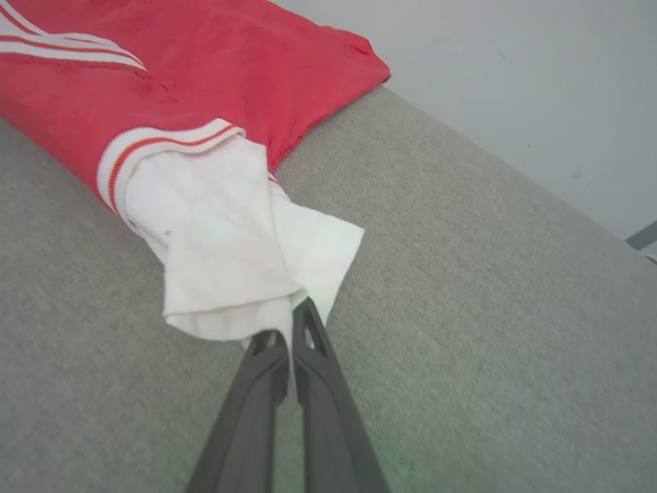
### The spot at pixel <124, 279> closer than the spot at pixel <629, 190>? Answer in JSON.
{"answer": true}

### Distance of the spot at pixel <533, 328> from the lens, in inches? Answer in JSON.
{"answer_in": 7.8}

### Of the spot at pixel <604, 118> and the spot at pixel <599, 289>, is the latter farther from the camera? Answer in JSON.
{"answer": false}

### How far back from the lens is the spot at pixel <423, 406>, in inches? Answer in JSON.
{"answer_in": 6.1}

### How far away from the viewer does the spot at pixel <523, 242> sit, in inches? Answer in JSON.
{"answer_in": 9.3}

